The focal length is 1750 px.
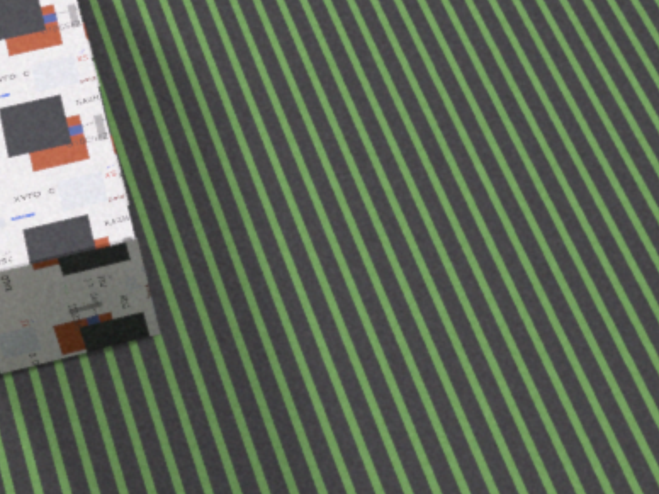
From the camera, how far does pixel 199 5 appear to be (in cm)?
80.9

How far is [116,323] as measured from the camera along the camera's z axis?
2.273ft

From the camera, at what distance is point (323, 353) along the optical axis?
0.699 meters

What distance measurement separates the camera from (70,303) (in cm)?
67.4

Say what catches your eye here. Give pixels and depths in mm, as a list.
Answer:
- box (16,121): 686 mm

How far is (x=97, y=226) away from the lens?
2.149ft
